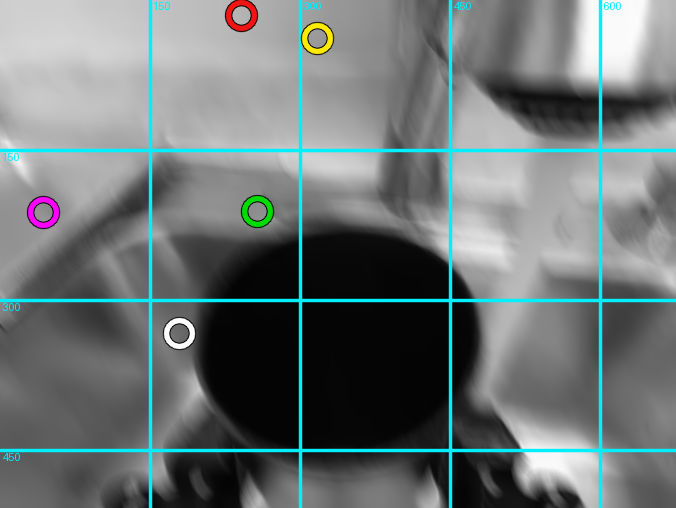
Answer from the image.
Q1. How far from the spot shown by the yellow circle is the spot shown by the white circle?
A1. My estimate is 32.3 cm.

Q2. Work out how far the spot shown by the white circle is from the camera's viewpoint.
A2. It's 40.4 cm away.

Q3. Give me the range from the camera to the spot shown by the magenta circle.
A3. 36.3 cm from the camera.

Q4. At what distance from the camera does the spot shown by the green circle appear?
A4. The spot shown by the green circle sits about 36.0 cm away.

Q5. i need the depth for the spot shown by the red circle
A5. 38.9 cm or so.

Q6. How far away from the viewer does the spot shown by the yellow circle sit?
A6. The depth is 38.8 cm.

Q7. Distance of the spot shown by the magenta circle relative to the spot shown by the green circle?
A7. Around 20.1 cm, point to point.

